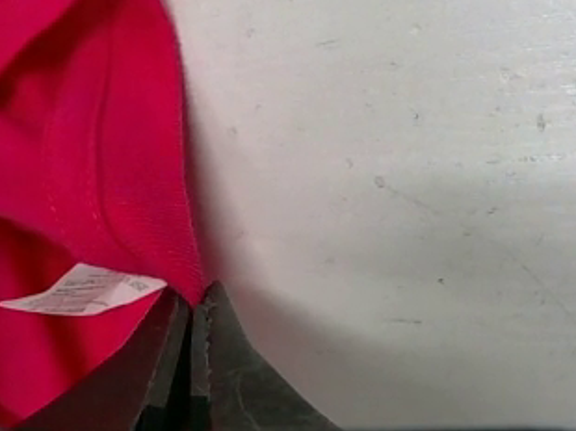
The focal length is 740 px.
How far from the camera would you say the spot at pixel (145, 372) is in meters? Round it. Looks like 0.10m.
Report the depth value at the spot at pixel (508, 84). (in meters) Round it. I'd say 0.13m.
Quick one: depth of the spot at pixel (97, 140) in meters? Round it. Looks like 0.15m.
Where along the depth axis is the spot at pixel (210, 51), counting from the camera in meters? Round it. It's about 0.16m away.
